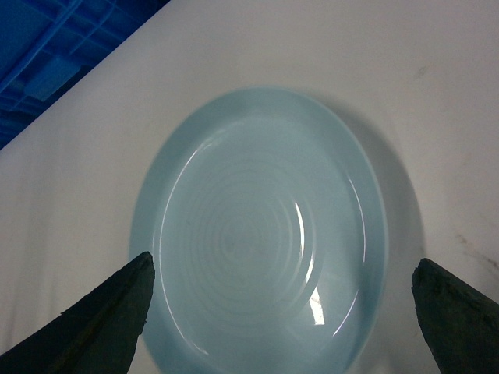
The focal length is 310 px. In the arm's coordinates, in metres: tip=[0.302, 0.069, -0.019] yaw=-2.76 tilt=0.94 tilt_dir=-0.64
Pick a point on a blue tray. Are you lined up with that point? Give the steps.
Blue tray: at (51, 51)
Spot straight below the gripper: (351, 268)
Offset right in the picture ≈ -0.324 m
Offset up in the picture ≈ 0.243 m
Picture right, in the arm's axes = (cos(yaw), sin(yaw)) = (cos(-2.76), sin(-2.76)) = (-0.928, -0.372)
Picture up, in the arm's axes = (-sin(yaw), cos(yaw)) = (0.372, -0.928)
Move = offset right × picture right + offset up × picture up = -0.324 × (-0.928, -0.372) + 0.243 × (0.372, -0.928) = (0.391, -0.105) m
Goal = tip + move = (0.302, 0.069) + (0.391, -0.105) = (0.693, -0.036) m
Distance to move = √(0.391² + (-0.105)²) = 0.405 m
Lined up (within 0.02 m)? 0.405 ≥ 0.02, so no
